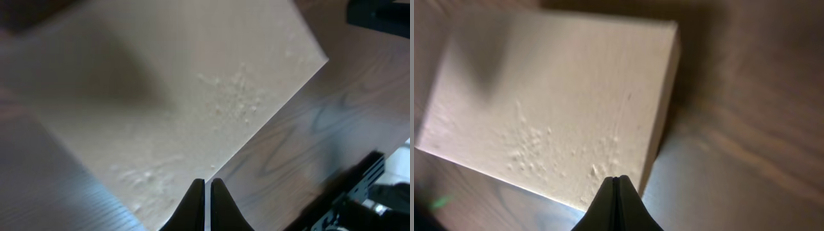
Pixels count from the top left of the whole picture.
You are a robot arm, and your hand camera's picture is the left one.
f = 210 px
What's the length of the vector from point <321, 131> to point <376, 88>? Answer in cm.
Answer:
About 21.5 centimetres, straight-line.
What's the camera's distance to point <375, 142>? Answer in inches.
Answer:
Roughly 21.0 inches.
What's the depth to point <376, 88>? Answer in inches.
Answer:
The depth is 19.3 inches.
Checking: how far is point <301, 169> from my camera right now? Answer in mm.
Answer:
Estimated at 407 millimetres.
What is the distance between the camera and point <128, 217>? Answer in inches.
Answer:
Somewhere near 10.2 inches.
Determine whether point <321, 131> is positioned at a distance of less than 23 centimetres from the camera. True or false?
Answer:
false
